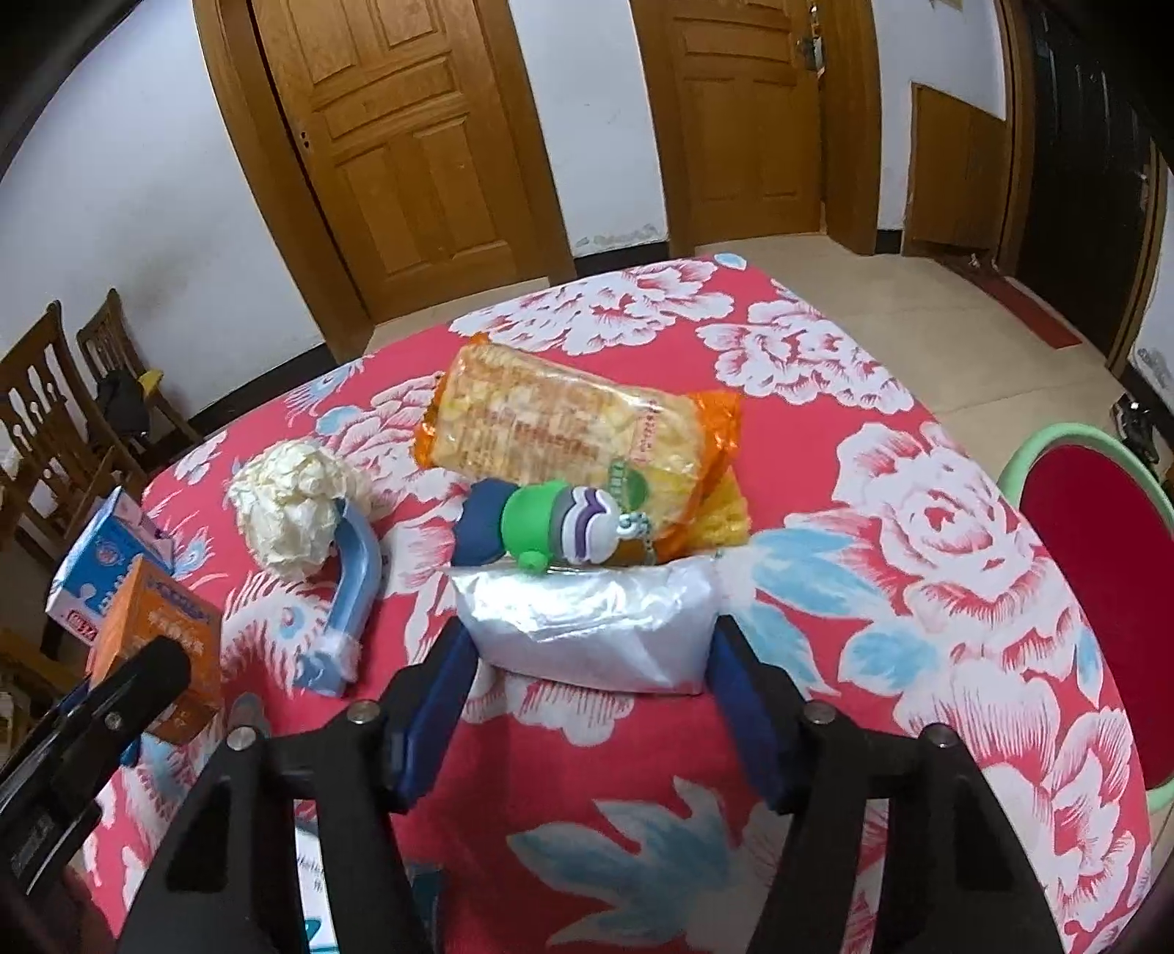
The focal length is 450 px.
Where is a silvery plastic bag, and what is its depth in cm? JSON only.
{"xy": [637, 627], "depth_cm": 10.3}
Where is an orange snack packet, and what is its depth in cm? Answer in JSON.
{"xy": [507, 415], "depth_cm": 13.2}
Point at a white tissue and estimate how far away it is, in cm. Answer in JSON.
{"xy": [283, 494], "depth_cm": 13.6}
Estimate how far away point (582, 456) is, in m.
0.12
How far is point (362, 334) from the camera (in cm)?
161.1
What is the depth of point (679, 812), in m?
0.10
